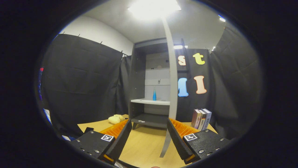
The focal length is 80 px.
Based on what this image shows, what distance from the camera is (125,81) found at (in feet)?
4.453

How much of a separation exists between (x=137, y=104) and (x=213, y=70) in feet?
4.220

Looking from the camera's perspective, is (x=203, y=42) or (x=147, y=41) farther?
(x=203, y=42)

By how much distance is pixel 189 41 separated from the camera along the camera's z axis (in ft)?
6.842

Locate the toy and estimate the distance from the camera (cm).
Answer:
(115,119), 65.4 cm

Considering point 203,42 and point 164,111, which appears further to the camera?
point 203,42

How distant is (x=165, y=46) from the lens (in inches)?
26.52

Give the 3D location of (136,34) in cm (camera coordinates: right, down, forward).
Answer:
(-52.8, -216.0, 208.7)

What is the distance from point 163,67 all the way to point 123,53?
1.423m

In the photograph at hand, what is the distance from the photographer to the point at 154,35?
2180 mm

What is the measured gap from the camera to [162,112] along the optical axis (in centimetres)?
84.4

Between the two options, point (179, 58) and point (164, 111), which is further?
point (179, 58)

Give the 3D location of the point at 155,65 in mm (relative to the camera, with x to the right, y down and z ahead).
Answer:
(58, -293, 870)

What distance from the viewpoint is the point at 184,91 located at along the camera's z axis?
1096mm

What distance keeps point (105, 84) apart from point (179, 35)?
110.89 inches

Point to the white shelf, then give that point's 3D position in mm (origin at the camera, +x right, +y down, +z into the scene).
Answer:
(150, 101), at (-6, 130, 578)

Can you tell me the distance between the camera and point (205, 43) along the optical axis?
1868 mm

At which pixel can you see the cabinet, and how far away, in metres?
(139,81), 0.780 metres

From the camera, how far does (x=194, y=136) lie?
65mm

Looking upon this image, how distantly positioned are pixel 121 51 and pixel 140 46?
123.2cm
